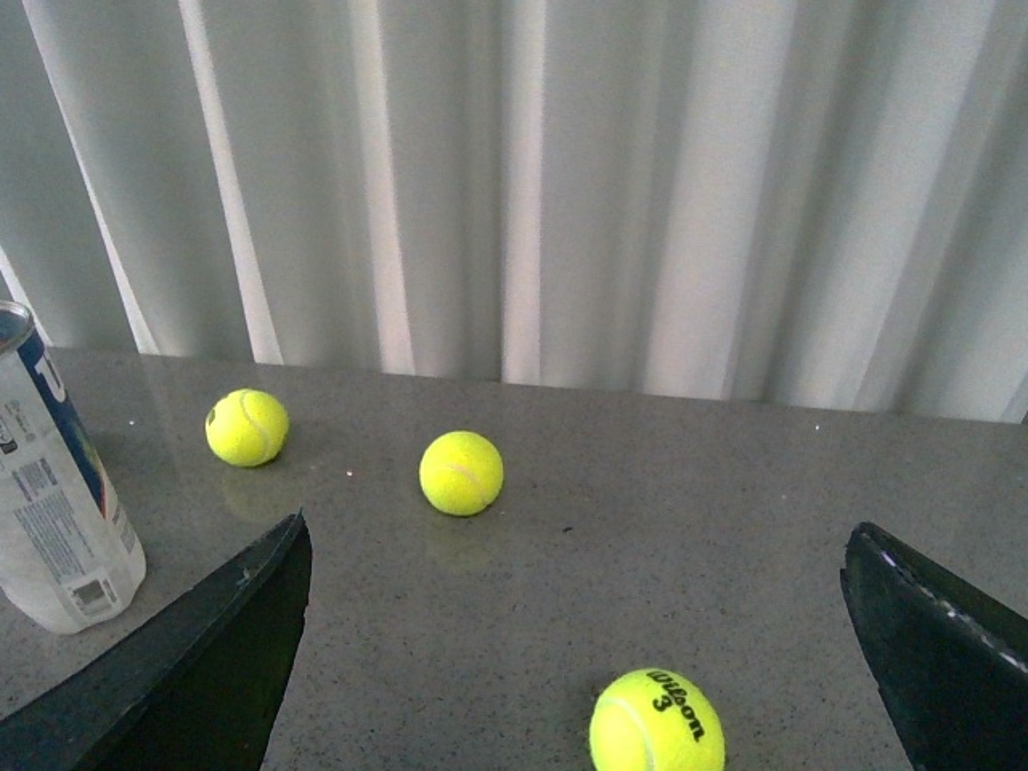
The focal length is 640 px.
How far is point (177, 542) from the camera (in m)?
0.50
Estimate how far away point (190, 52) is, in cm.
56.0
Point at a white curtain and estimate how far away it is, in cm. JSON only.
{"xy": [529, 175], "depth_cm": 59.6}
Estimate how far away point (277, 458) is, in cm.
58.9
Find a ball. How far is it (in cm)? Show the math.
Location: (656, 725)
Endpoints: (590, 719), (718, 719)
Size in the image = 718 - 590 = 128 px
Real size ~ 6.4 cm
Distance from the camera = focal length * real size / size in the image = 640 * 6.4 / 128 = 32.0 cm
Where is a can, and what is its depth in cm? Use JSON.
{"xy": [57, 498], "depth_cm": 36.6}
